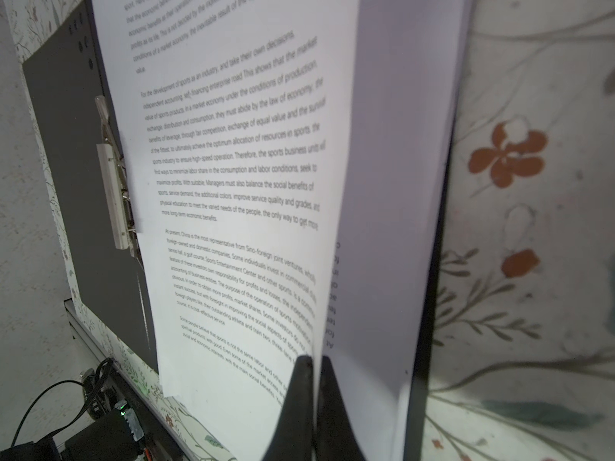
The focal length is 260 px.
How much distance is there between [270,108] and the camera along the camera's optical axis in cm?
10.7

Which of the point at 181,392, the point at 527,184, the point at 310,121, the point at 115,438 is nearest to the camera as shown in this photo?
the point at 527,184

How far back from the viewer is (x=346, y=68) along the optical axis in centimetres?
8.5

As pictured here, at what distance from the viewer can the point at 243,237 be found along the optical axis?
0.14 meters

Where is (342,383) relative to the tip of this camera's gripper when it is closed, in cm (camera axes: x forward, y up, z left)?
(2.3, -1.7, -1.5)

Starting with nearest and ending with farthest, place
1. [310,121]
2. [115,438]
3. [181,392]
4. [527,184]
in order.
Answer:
[527,184] → [310,121] → [181,392] → [115,438]

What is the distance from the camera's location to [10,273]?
44.8 cm

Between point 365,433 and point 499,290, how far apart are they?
0.09 metres

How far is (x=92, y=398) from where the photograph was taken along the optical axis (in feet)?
1.14

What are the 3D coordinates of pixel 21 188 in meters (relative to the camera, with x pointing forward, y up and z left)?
(0.437, 0.066, 0.472)

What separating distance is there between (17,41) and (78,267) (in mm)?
286

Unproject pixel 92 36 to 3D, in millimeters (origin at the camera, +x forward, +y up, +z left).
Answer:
(198, 139, 164)

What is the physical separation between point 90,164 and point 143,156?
0.400 ft

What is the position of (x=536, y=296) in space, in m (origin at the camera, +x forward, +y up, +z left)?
(0.072, -0.018, -0.066)

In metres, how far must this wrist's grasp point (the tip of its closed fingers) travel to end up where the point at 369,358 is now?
0.03

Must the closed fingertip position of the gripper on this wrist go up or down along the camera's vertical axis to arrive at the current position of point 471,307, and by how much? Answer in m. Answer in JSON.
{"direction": "up", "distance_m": 0.025}

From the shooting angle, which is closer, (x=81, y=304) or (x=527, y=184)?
(x=527, y=184)

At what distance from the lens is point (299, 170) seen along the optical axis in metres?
0.11

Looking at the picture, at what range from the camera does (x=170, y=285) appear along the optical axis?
0.664 feet

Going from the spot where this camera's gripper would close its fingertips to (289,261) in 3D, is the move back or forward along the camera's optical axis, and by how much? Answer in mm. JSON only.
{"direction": "forward", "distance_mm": 27}

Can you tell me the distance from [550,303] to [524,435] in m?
0.04

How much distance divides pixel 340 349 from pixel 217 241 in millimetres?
88

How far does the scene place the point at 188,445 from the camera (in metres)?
0.26

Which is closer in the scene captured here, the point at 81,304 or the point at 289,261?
the point at 289,261

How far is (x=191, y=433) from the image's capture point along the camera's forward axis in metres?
0.25

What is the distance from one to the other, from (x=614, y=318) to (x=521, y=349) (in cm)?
2.3

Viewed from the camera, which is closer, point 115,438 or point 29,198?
point 115,438
